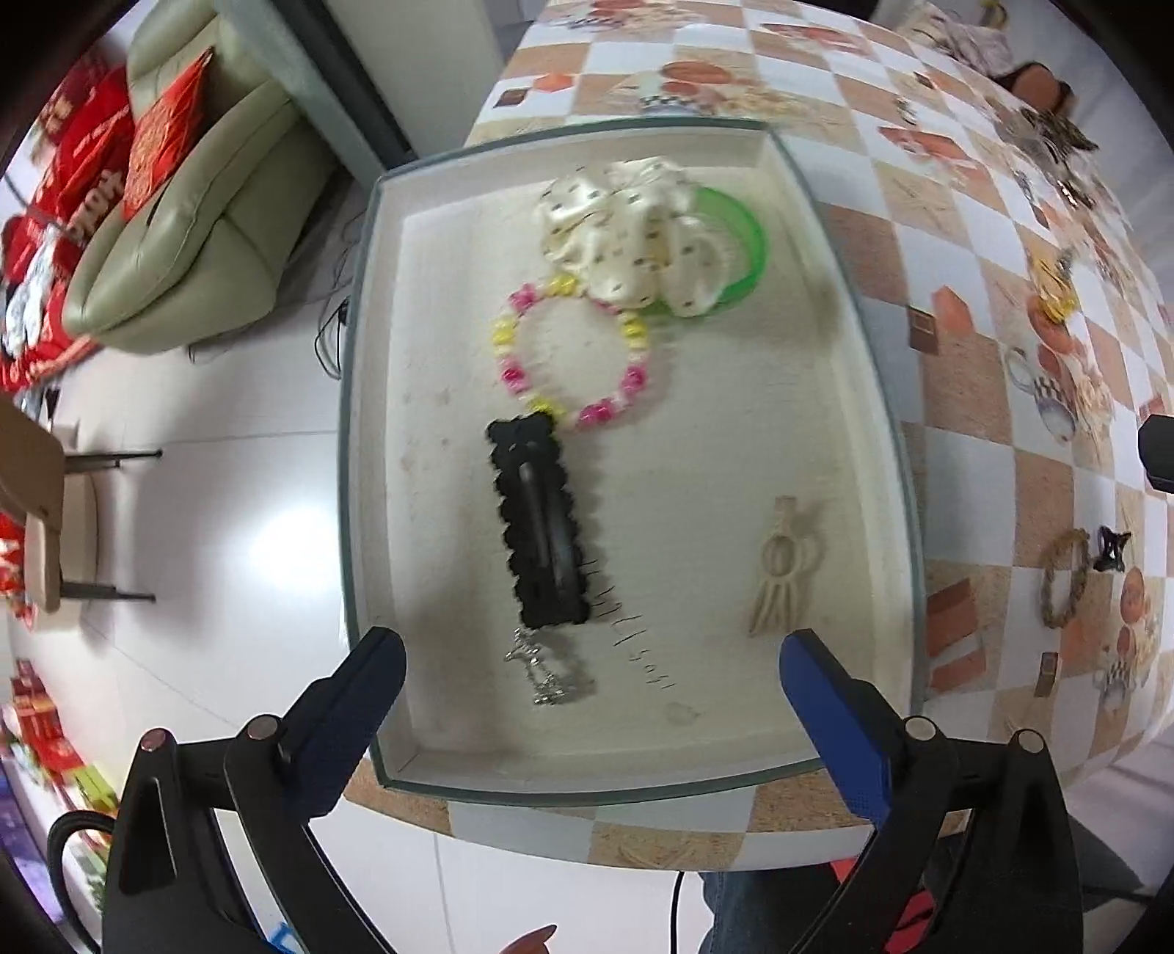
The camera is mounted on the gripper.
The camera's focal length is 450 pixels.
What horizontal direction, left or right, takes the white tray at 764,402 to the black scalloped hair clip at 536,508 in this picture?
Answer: left
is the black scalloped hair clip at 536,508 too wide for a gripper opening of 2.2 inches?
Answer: no
